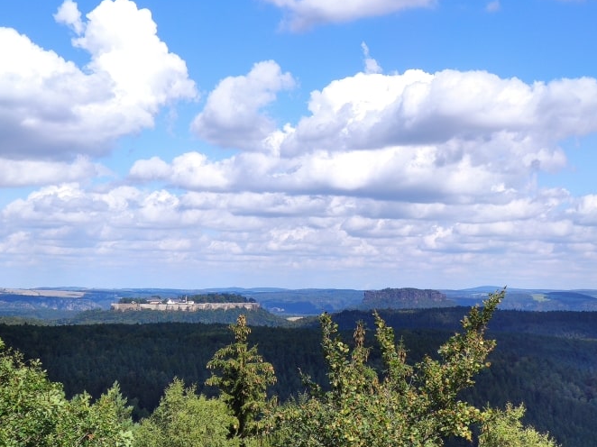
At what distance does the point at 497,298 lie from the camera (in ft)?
66.1

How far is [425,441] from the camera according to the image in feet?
65.2

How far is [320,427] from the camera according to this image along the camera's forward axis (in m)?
21.4

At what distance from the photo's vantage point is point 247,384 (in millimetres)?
64830

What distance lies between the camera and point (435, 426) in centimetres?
2010

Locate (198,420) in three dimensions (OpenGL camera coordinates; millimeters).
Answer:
(-7726, -15345, -50449)

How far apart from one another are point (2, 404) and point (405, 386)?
14.0 metres

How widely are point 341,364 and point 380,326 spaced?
2.14 metres

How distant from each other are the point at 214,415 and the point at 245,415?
27.7 feet

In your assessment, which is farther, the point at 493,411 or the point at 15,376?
the point at 15,376

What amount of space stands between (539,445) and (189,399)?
42.0 metres

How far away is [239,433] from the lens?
6498 cm

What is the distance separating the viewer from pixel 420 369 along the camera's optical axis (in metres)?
23.2

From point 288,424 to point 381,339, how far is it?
617 cm

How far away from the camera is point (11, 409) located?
22.6 meters

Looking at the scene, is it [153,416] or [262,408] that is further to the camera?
[153,416]

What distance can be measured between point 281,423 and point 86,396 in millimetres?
9454

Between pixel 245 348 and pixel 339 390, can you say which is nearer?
pixel 339 390

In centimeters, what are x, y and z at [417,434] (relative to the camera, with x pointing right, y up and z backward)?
(365, -647, -1963)

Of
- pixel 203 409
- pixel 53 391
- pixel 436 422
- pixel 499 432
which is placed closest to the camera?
pixel 436 422

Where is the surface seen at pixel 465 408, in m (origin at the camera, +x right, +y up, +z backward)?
(5.19, -5.76, -19.89)

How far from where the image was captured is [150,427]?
57579 millimetres

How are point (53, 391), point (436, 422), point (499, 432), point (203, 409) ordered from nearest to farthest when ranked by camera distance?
point (436, 422) → point (53, 391) → point (203, 409) → point (499, 432)
